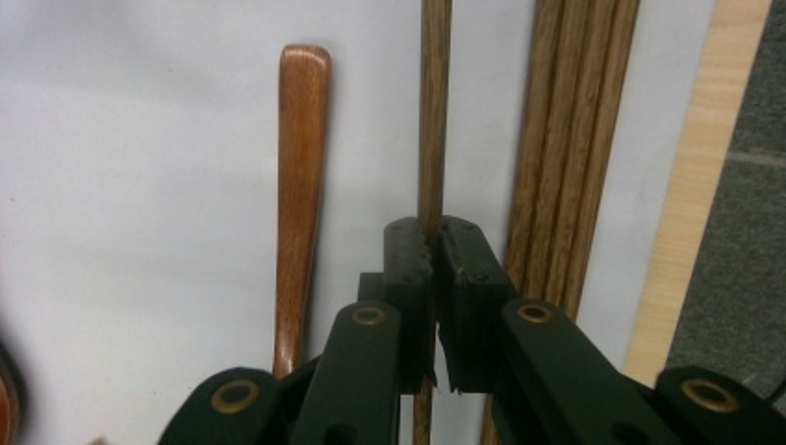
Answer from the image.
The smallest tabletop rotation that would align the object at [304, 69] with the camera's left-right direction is 85°.
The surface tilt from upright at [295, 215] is 88°.
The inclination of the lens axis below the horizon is 79°.
